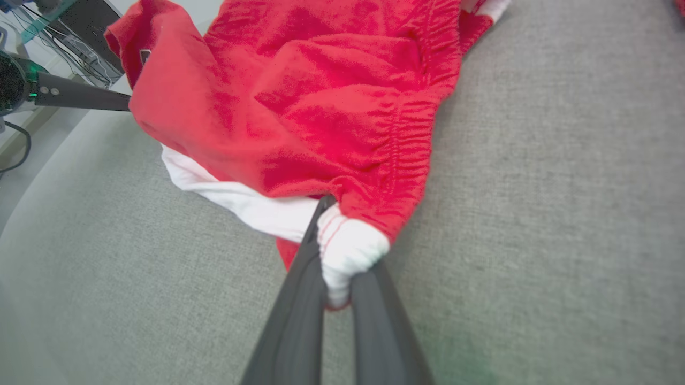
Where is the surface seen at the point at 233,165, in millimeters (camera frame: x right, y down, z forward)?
(-52, -12, 128)

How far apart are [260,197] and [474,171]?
3.94 inches

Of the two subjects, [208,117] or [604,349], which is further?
[208,117]

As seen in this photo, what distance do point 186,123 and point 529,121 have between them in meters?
0.164

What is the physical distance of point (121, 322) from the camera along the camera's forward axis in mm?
153

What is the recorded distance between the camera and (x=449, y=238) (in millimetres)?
102

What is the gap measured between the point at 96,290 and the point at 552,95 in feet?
0.948

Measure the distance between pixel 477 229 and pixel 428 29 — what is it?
4.02 inches

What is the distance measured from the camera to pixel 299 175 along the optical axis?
0.123m

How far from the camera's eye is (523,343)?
81 millimetres

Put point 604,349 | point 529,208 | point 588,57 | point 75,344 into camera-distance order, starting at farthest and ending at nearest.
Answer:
point 75,344 > point 588,57 > point 529,208 > point 604,349

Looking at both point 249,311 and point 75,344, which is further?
point 75,344

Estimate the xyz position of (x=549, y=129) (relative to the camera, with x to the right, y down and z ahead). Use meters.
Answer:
(0.086, -0.026, 0.107)

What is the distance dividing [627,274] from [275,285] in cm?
12.9

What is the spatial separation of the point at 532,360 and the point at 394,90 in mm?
120

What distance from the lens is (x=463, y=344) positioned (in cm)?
8.7

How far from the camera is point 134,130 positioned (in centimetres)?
25.5

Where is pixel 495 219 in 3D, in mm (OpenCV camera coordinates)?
(58, 11, 99)

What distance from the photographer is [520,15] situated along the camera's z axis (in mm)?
147

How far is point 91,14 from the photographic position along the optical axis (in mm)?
1570

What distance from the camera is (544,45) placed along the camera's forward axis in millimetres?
129

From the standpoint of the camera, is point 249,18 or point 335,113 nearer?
point 335,113

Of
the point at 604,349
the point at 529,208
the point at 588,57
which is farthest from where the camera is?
the point at 588,57
